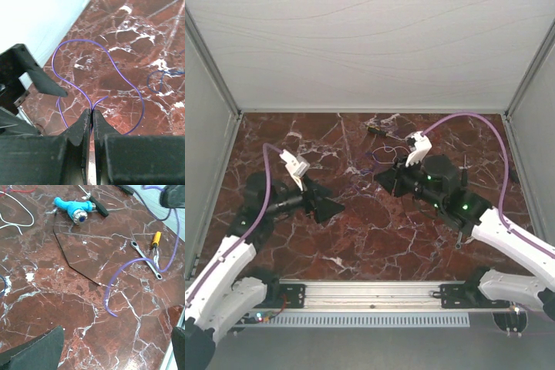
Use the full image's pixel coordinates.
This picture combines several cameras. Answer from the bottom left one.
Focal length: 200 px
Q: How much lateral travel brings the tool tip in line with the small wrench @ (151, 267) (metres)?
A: right 0.101 metres
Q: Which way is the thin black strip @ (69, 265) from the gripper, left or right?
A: left
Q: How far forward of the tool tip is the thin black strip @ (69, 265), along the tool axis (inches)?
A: 10.2 inches
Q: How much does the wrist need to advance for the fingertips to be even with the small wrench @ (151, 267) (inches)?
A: 13.9 inches
